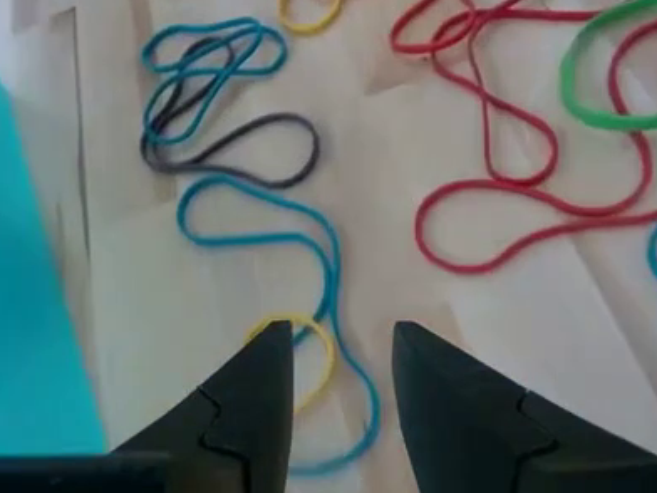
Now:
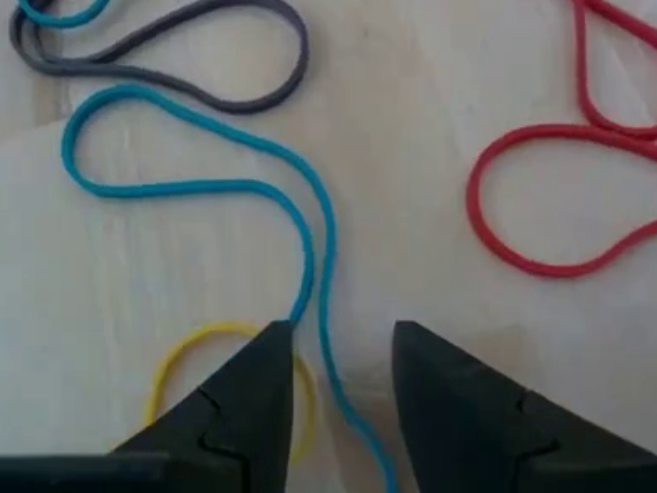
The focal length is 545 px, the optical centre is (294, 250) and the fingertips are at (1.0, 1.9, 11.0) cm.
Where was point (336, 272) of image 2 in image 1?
[342, 278]
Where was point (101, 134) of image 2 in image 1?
[199, 206]
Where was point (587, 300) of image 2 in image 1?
[490, 286]
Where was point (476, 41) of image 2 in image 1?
[422, 131]
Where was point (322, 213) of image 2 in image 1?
[331, 243]
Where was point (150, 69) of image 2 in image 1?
[223, 165]
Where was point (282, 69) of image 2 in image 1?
[302, 158]
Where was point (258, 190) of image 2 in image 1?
[292, 233]
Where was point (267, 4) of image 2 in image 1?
[292, 119]
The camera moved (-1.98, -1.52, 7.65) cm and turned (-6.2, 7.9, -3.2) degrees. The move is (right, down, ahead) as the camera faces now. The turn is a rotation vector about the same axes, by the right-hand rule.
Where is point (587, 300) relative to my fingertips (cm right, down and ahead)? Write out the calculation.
Match in image 1: (490, 286)
Lens distortion: small
With the camera's turn undone = (490, 286) rotated by (6.2, -7.9, 3.2) degrees = (408, 235)
Disparity in x = 408 - 587 = -179 px
Pixels from centre = 408 - 294 = 114 px
Depth = (focal length × move right - pixels from centre × move ahead) / disparity = (545 × (-1.98) - 114 × 7.65) / (-179) = (-1079.1 - 872.1) / (-179) = -1951.2 / (-179) = 10.9 cm
Right of the camera = (x - centre x) × depth / focal length = (587 - 294) × 10.9 / 545 = 5.9 cm
Down from the camera = (y - centre y) × depth / focal length = (300 - 250) × 10.9 / 545 = 1.0 cm
Offset = (right, down, depth) - fingertips = (5.9, 1.0, 10.9) - (1.0, 1.9, 11.0) = (4.9, -0.9, -0.1) cm
Between the fingers? maybe
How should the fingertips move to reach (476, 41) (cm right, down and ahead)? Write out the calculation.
Match in image 1: (422, 131)
Lens distortion: small
With the camera's turn undone = (422, 131) rotated by (6.2, -7.9, 3.2) degrees = (355, 76)
Disparity in x = 355 - 476 = -121 px
Pixels from centre = 355 - 294 = 61 px
Depth = (focal length × move right - pixels from centre × move ahead) / disparity = (545 × (-1.98) - 61 × 7.65) / (-121) = (-1079.1 - 466.65) / (-121) = -1545.75 / (-121) = 12.8 cm
Right of the camera = (x - centre x) × depth / focal length = (476 - 294) × 12.8 / 545 = 4.3 cm
Down from the camera = (y - centre y) × depth / focal length = (41 - 250) × 12.8 / 545 = -4.9 cm
Offset = (right, down, depth) - fingertips = (4.3, -4.9, 12.8) - (1.0, 1.9, 11.0) = (3.3, -6.8, 1.8) cm
Between the fingers? no
